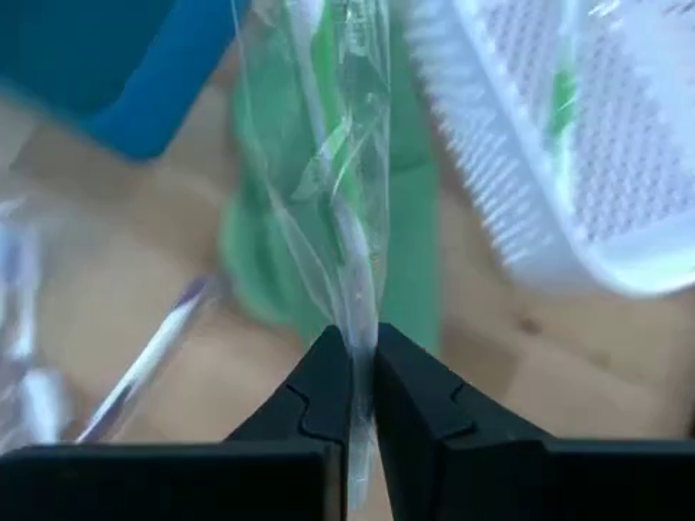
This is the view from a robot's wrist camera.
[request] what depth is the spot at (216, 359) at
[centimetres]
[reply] The spot at (216, 359) sits about 22.9 centimetres away.
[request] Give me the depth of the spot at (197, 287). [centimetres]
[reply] The spot at (197, 287) sits about 23.6 centimetres away.
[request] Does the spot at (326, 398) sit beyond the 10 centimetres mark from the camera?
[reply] nope
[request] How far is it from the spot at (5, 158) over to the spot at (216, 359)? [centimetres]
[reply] Looks like 16.1 centimetres.
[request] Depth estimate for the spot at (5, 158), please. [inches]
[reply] The camera is 9.5 inches from the spot at (5, 158).
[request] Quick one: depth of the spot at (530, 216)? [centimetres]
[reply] It's about 20.2 centimetres away.
